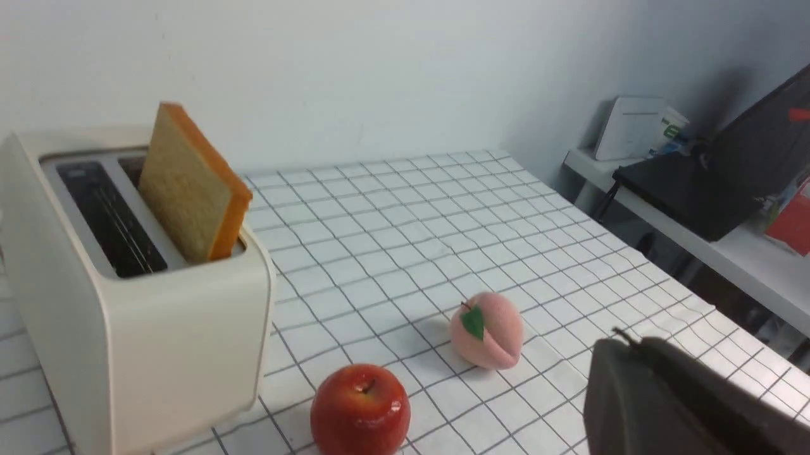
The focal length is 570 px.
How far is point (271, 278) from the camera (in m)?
0.384
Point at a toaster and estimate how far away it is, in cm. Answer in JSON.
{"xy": [147, 323], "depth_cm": 33.7}
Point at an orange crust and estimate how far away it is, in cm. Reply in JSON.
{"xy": [240, 193], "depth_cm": 36.2}
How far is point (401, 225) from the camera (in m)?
0.774
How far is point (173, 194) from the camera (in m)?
0.399
